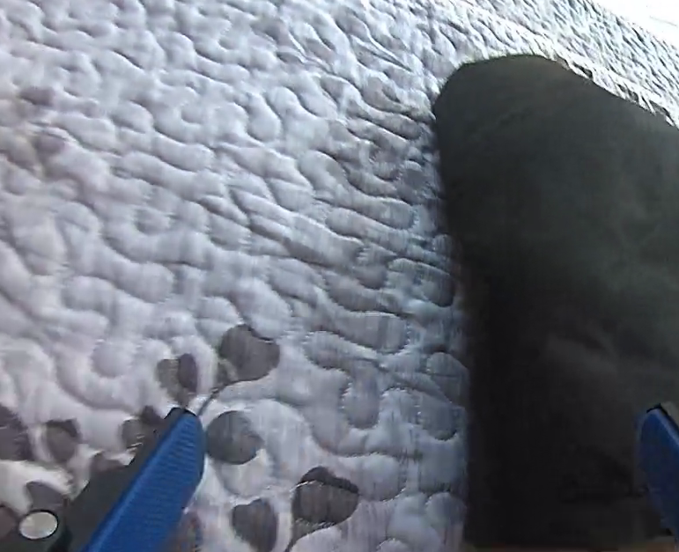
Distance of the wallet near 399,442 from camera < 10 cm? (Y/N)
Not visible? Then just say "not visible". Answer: not visible
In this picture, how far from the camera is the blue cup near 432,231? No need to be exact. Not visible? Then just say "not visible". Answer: not visible
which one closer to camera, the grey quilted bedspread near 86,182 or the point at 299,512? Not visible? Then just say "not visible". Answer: Closer: the point at 299,512
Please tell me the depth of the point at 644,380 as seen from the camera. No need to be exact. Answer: The point at 644,380 sits about 21 cm away.
